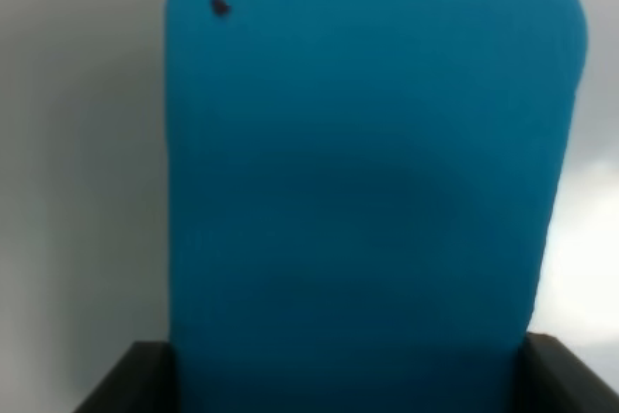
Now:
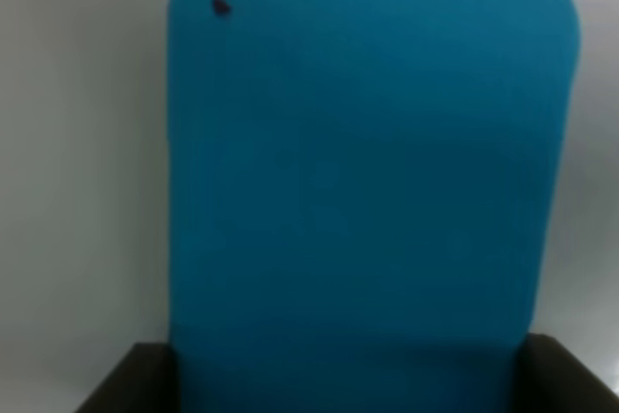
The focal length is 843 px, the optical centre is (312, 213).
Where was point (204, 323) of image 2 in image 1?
moved
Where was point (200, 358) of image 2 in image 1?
moved
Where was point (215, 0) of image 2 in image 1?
moved
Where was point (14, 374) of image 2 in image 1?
out of view
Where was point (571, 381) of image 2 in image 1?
on the gripper
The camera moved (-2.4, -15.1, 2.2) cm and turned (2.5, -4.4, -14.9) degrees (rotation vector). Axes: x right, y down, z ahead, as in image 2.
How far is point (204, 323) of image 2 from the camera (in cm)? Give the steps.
Match in image 1: it moved, so can't triangulate
Depth by eye ≈ 11.0 cm
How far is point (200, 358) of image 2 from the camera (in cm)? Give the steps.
Match in image 1: it moved, so can't triangulate
Depth by eye ≈ 11.2 cm
